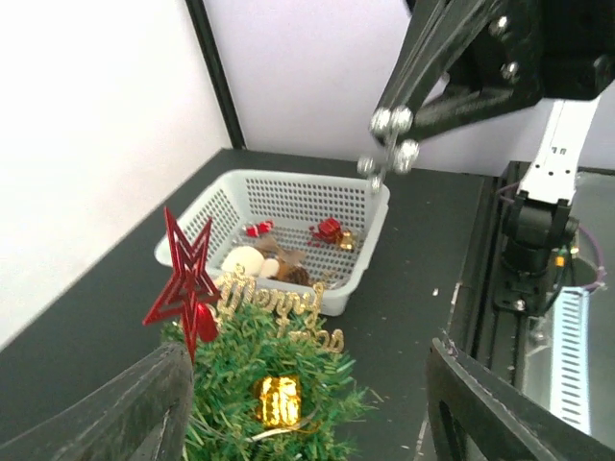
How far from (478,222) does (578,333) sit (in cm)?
25.8

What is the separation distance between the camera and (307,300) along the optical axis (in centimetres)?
32.2

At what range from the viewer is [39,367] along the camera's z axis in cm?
61.3

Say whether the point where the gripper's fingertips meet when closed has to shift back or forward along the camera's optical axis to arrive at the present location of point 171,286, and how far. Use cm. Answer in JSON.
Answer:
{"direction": "forward", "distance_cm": 9.7}

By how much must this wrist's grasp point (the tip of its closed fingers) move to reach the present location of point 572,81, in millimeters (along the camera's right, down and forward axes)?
(114, -99, 67)

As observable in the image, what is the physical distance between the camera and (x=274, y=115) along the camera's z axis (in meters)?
1.021

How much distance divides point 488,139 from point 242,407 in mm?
782

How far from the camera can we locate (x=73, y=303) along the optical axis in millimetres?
709

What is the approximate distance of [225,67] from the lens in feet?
3.220

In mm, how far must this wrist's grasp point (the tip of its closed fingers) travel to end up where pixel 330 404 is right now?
232

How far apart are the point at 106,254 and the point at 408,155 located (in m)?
0.808

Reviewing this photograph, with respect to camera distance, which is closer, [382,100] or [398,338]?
[382,100]

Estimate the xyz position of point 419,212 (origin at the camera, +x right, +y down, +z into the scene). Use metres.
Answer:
(0.218, -0.039, 0.746)

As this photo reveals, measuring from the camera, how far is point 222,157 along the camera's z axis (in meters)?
1.047

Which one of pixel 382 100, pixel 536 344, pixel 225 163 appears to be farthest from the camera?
pixel 225 163

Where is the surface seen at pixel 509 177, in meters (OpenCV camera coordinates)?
(0.420, -0.116, 0.784)

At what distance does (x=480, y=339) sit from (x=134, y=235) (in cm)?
71.9

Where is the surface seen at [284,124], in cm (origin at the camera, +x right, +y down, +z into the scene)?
(-6.5, -29.3, 102.2)

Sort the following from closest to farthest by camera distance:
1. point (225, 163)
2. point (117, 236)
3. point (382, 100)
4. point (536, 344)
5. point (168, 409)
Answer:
point (168, 409), point (382, 100), point (536, 344), point (117, 236), point (225, 163)

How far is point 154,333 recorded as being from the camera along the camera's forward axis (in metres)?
0.627

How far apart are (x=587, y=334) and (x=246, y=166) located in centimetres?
79.2

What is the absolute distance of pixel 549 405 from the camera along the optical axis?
1.480 ft

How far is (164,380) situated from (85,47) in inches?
31.87

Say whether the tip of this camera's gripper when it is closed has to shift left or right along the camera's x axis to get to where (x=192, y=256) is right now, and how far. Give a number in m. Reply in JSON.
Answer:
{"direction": "left", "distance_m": 0.068}

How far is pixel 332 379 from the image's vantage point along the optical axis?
1.090ft

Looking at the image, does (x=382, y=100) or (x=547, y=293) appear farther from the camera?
(x=547, y=293)

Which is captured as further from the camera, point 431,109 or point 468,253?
point 468,253
